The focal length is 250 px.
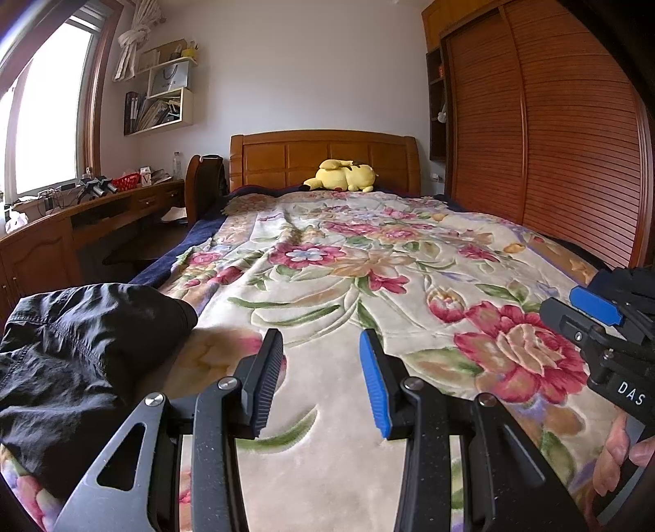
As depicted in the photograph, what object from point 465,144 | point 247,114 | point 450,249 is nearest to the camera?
point 450,249

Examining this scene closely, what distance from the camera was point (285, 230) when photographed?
2.924 feet

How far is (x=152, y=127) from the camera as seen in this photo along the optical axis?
1.340 m

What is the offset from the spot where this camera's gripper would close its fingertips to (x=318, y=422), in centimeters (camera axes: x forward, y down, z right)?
(10.3, 11.8, -0.3)

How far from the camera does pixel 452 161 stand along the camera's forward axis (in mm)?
1482

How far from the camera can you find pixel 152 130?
1.389m

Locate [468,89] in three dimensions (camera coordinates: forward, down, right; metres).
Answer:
(1.109, -1.208, 0.958)

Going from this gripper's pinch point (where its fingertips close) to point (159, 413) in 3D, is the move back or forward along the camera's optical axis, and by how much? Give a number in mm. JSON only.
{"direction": "back", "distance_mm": 73}

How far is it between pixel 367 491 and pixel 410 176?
2018 millimetres

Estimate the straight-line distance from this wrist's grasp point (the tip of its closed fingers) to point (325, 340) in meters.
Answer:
0.240

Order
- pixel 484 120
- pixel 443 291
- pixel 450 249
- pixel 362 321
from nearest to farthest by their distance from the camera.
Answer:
pixel 362 321
pixel 443 291
pixel 450 249
pixel 484 120

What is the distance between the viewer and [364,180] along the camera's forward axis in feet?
5.032

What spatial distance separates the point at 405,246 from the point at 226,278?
52.6cm

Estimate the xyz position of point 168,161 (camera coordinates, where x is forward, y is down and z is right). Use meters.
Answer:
(1.616, -0.911, -1.211)

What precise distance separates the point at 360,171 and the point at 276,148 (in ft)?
2.093

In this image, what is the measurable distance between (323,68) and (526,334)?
209.7 cm

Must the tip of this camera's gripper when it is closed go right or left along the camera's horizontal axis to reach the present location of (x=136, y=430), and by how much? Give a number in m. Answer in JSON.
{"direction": "left", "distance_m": 0.056}

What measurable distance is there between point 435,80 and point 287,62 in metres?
1.204

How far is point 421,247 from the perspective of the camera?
739 mm

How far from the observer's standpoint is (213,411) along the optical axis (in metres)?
0.062

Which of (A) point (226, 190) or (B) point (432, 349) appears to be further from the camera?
(A) point (226, 190)

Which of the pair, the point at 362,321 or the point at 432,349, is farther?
the point at 362,321

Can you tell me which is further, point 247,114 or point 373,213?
point 247,114

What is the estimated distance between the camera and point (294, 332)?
38.0cm

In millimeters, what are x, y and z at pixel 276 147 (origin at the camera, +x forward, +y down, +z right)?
(1653, -924, -321)

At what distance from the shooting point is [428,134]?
5.852ft

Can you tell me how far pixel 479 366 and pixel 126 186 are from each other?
1.846 m
